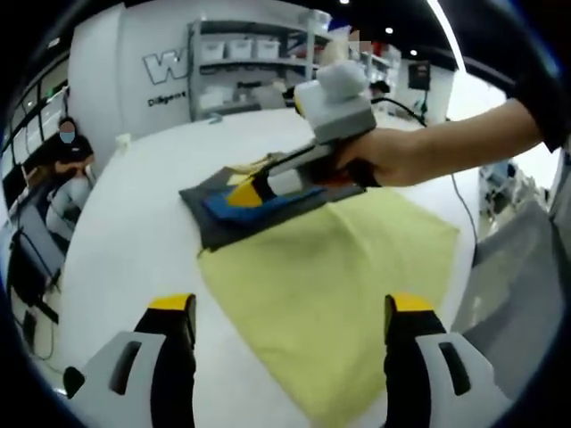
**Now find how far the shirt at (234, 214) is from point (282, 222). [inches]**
~2.7 inches

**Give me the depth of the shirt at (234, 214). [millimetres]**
That's 259 millimetres.

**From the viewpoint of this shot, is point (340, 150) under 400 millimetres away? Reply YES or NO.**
YES

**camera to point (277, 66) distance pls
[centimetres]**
About 232.3 centimetres from the camera.

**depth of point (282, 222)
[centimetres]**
Roughly 26.7 centimetres.

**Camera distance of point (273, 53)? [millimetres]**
It's 1684 millimetres away.

